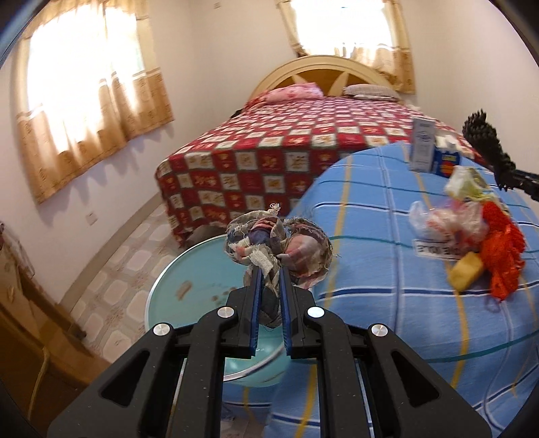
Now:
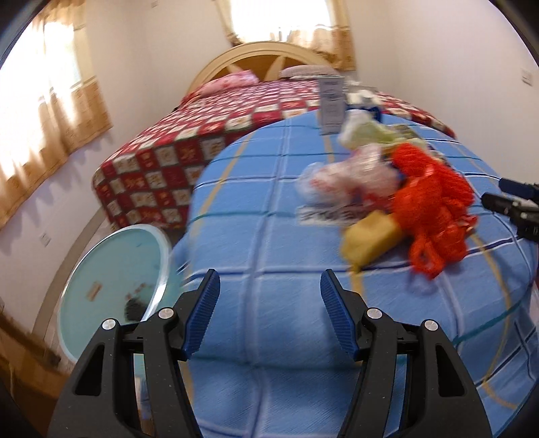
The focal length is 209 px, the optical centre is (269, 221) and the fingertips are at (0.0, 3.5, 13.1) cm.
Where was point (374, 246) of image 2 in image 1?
[471, 278]
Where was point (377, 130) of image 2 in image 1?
[471, 186]
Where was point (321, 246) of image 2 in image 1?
[436, 274]
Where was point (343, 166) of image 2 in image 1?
[451, 214]
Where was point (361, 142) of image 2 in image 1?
[463, 195]
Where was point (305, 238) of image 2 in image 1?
[425, 267]
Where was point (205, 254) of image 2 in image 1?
[352, 274]
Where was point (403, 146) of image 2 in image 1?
[489, 203]
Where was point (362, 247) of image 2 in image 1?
[464, 278]
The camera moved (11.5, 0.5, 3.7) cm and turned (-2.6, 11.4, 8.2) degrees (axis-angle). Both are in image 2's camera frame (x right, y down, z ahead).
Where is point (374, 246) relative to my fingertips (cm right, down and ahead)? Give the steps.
Same point in image 1: (471, 278)
Lens distortion: too large to triangulate
Estimated depth ≈ 14.5 cm
Right of the camera ≈ 8.1 cm
Down from the camera ≈ 1.9 cm
Offset = (right, down, depth) − fingertips = (8.1, 1.9, 14.5) − (0.0, 3.5, 13.1) = (8.1, -1.6, 1.4) cm
Between the fingers? no
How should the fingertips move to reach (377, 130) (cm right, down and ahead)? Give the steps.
Same point in image 1: (471, 186)
Lens distortion: too large to triangulate
Estimated depth ≈ 18.7 cm
Right of the camera ≈ 11.6 cm
Down from the camera ≈ -9.8 cm
Offset = (right, down, depth) − fingertips = (11.6, -9.8, 18.7) − (0.0, 3.5, 13.1) = (11.6, -13.3, 5.6) cm
Between the fingers? no
